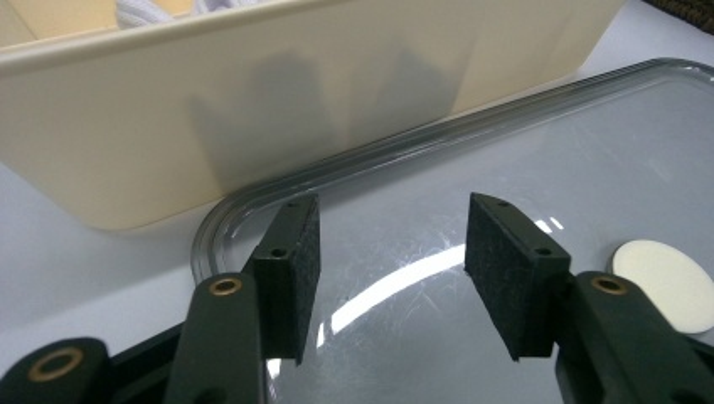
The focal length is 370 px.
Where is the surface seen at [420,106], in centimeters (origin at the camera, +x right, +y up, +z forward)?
(2.8, 4.3, 16.5)

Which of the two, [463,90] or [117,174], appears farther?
[463,90]

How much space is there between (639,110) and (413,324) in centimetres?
17.8

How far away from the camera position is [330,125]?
0.146 metres

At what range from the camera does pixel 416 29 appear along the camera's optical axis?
0.129 meters

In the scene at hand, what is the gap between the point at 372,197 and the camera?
0.157m

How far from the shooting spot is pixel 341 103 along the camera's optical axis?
140 mm

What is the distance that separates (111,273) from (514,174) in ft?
0.557

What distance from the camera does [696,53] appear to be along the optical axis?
23.5 centimetres

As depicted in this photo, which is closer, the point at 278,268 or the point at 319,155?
the point at 278,268

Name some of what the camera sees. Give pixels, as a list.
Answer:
- clear lid [588, 152]

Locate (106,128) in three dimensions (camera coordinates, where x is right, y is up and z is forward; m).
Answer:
(-0.072, 0.021, 0.104)

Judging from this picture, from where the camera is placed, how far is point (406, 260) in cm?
13.9

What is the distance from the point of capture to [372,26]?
0.119 meters

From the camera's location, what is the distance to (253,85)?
115mm

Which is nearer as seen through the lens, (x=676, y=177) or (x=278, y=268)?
(x=278, y=268)

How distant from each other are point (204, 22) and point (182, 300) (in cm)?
9.0

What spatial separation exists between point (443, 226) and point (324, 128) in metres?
0.062
